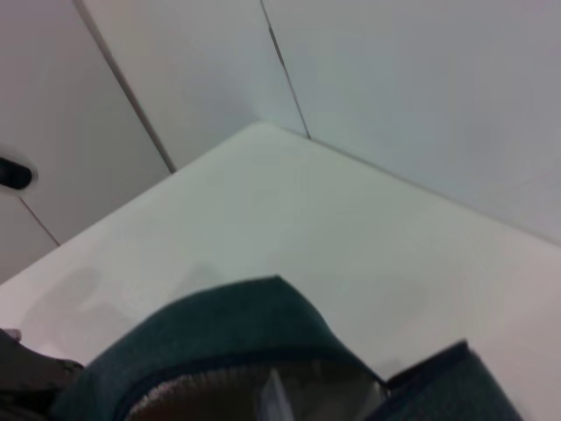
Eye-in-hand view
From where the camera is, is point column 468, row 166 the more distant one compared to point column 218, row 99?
no

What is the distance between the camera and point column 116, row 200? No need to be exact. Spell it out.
one hundred fifty-one centimetres

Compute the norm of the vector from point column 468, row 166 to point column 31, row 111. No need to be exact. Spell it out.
one hundred fifteen centimetres

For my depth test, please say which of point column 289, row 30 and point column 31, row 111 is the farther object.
point column 31, row 111

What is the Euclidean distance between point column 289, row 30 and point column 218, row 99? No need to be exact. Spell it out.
thirty-two centimetres

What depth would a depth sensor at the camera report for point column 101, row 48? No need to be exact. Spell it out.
one hundred twenty-nine centimetres

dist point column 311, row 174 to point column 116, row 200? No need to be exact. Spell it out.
one hundred two centimetres

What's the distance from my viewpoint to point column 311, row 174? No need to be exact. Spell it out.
sixty-three centimetres

